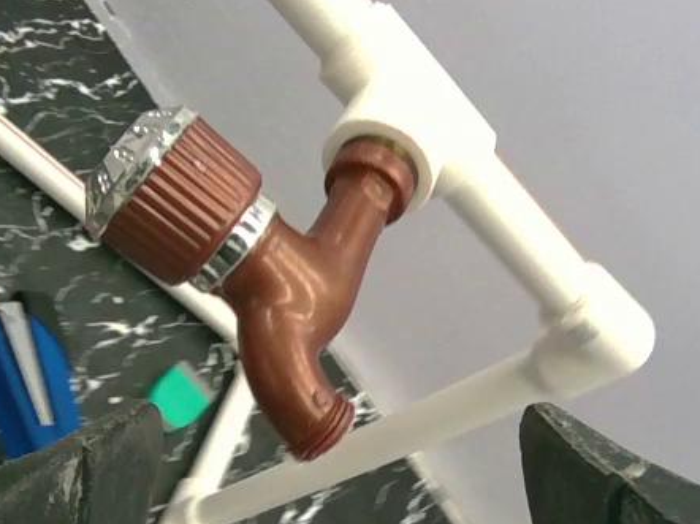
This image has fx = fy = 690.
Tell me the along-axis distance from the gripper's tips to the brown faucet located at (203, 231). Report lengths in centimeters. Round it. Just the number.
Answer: 3
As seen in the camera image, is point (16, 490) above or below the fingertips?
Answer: below
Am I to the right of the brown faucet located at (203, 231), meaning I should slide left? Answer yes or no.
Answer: yes
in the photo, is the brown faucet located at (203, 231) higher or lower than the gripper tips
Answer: higher
